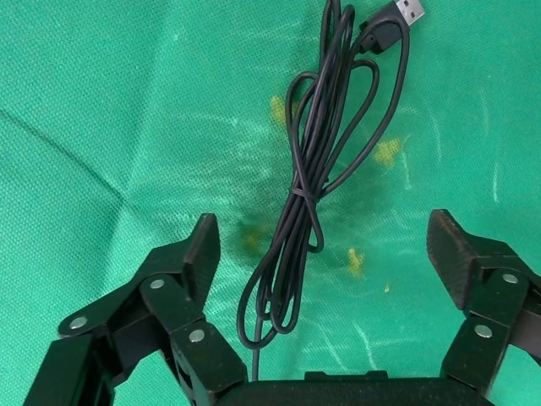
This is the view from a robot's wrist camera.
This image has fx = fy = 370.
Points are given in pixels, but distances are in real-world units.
Between the spot at (318, 340) and the spot at (171, 134), what's the distance?
Answer: approx 12.5 cm
Between the spot at (368, 76) and the spot at (33, 244), what's the distance?
Answer: approx 16.0 cm
Between the spot at (274, 115) and the spot at (117, 17), what's the distance?
Answer: approx 7.0 cm
I'd like to know which is nearer the camera: the spot at (318, 340) or the spot at (33, 244).
Answer: The closer one is the spot at (33, 244).
What depth does the camera see the spot at (171, 134) at?
Answer: The spot at (171, 134) sits about 15.7 cm away.
the spot at (368, 76) further than 10 cm from cam
True or false?
Answer: True
